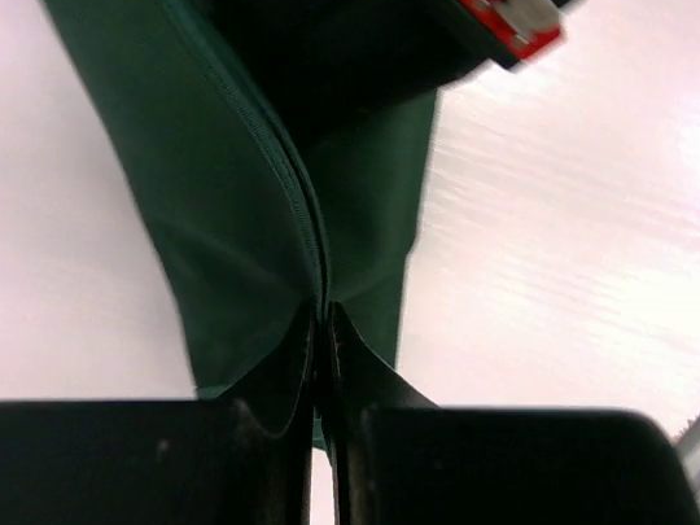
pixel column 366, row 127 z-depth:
0.147 m
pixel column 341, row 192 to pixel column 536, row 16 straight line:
0.084 m
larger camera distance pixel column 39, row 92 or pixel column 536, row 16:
pixel column 39, row 92
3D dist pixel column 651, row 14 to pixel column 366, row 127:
0.091 m
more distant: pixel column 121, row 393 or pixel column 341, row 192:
pixel column 121, row 393
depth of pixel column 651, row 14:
0.151 m
